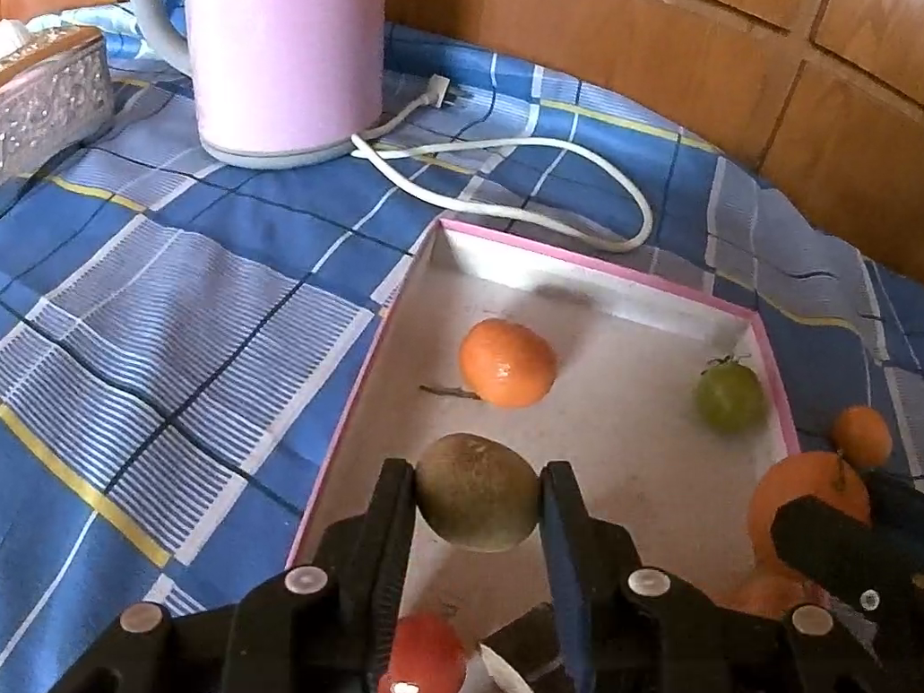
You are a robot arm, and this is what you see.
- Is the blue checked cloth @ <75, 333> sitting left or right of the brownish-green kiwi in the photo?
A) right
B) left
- B) left
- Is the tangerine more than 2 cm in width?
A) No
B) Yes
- B) Yes
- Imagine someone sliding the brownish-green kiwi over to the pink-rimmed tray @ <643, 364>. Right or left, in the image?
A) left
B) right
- B) right
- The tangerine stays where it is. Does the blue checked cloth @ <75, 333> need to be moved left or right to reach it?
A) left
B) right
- B) right
